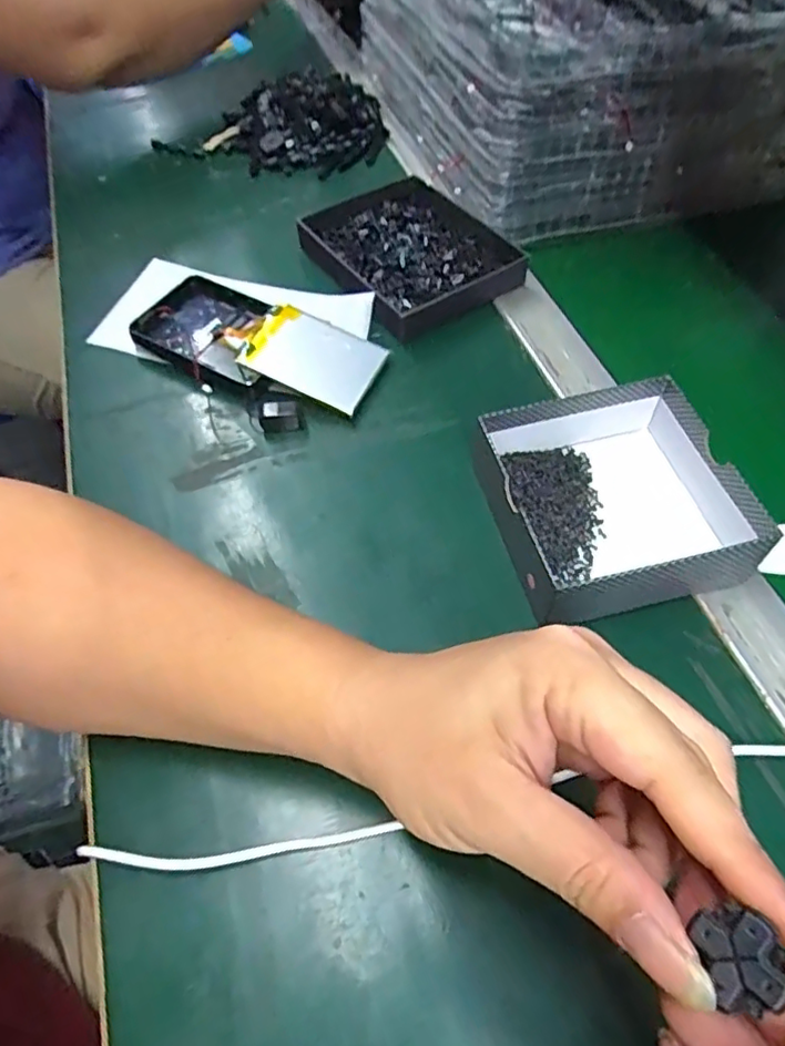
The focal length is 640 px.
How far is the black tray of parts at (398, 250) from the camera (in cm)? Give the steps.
Edges: (298, 222), (526, 273)
Physical span ≈ 17.5 cm
Span in pixels = sqrt((526 - 298)^2 + (273 - 222)^2) = 234 px
Distance = focal length * physical span / span in pixels = 640 * 17.5 / 234 = 47.9 cm
